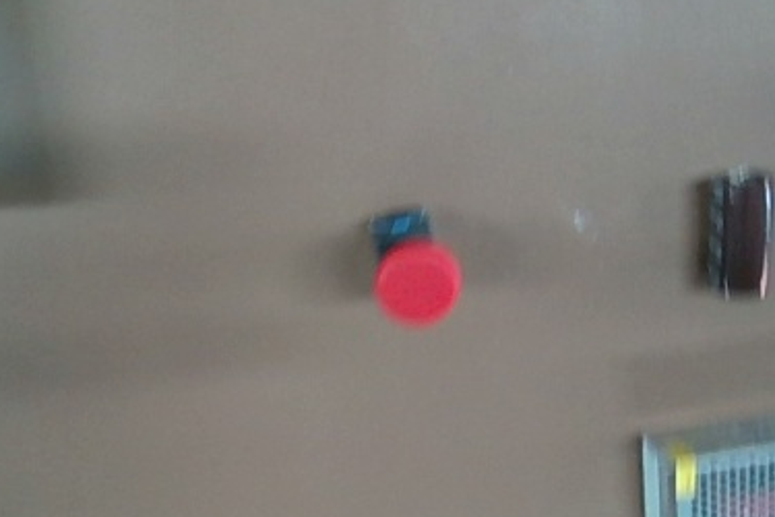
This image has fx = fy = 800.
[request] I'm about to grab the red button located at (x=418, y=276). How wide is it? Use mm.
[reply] Maybe 36 mm.
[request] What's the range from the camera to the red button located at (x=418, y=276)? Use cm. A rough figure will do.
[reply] It's 35 cm away.
